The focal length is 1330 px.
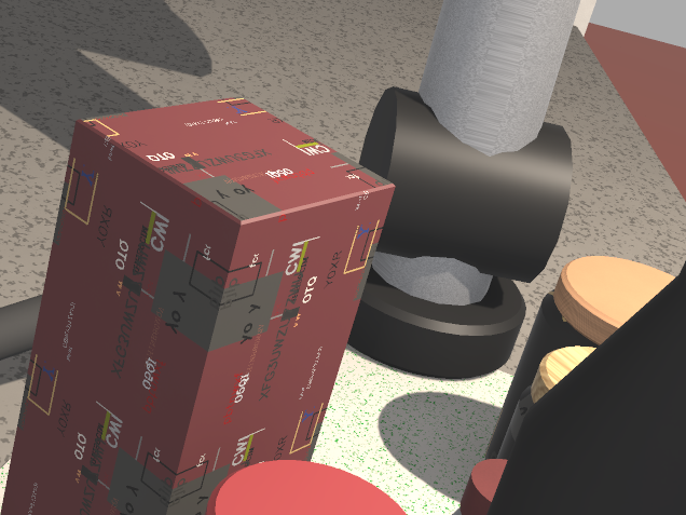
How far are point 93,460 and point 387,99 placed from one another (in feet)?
1.169

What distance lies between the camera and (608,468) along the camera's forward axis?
308mm

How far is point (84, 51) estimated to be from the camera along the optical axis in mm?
1049

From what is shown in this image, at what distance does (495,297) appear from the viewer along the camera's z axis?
0.761 meters

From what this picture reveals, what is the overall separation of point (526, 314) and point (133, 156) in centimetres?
48.9

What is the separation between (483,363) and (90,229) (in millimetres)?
372

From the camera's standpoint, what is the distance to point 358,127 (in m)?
1.060

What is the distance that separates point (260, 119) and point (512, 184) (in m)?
0.287

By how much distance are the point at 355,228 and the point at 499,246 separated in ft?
1.016

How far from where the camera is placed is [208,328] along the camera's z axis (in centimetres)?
38.1

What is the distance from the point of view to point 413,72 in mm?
1231

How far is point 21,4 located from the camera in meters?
1.107

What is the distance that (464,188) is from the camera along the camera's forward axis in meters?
0.696

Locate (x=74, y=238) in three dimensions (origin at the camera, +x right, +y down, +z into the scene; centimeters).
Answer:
(-8.2, -0.6, 41.0)

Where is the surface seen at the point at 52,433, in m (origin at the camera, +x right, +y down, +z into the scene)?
(-0.095, 0.057, 0.436)

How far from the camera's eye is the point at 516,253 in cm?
71.5

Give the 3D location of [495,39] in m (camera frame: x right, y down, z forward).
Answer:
(0.078, -0.112, 0.682)

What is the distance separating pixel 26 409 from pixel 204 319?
0.095 m
